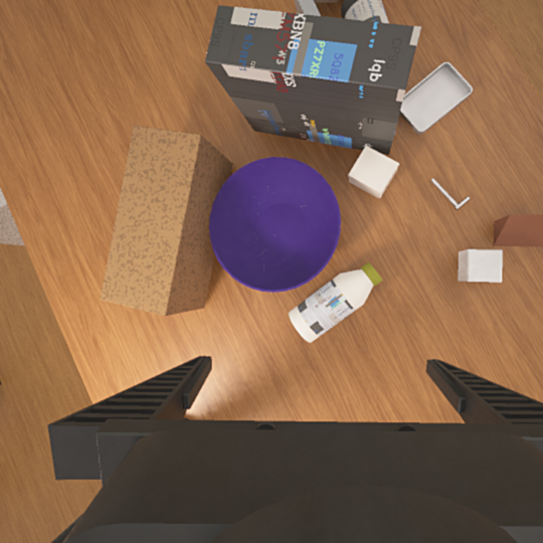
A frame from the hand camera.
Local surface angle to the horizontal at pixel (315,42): 0 deg
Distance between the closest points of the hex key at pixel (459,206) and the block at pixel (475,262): 55 millimeters
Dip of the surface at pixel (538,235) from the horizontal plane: 54 deg
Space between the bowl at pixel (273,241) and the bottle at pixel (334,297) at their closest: 21 millimeters
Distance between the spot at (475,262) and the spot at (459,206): 83 millimeters
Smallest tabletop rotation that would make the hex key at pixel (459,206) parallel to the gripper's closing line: 49 deg
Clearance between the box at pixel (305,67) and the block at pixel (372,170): 5 millimeters
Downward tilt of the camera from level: 74 deg
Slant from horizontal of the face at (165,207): 0 deg
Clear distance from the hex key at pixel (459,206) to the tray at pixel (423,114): 63 millimeters
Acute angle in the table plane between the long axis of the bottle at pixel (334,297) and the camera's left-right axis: 37 deg
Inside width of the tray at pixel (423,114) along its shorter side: 52 millimeters
